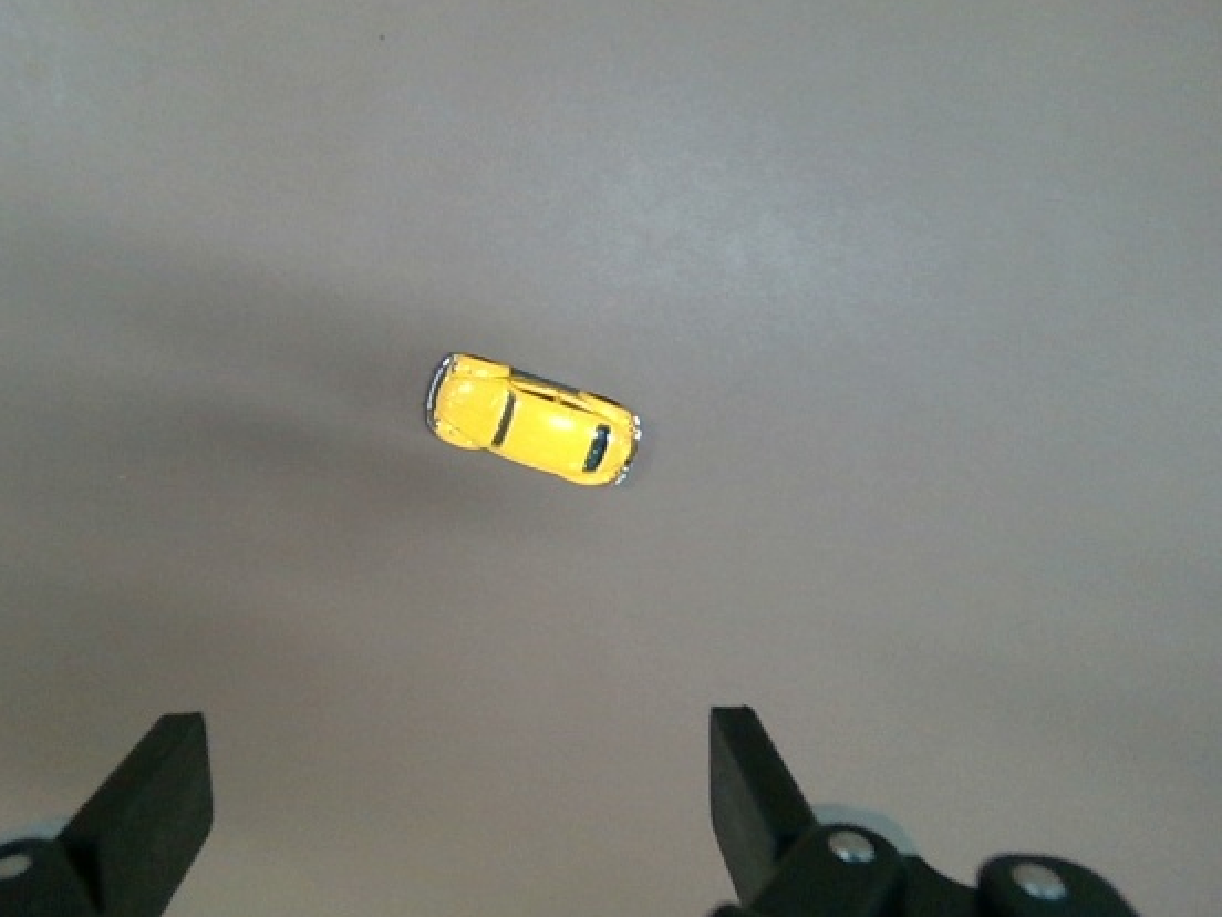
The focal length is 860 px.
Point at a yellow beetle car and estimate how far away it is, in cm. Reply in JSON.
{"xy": [525, 417], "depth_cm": 42.7}
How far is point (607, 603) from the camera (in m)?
0.479
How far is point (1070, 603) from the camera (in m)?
0.470
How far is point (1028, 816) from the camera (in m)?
0.492
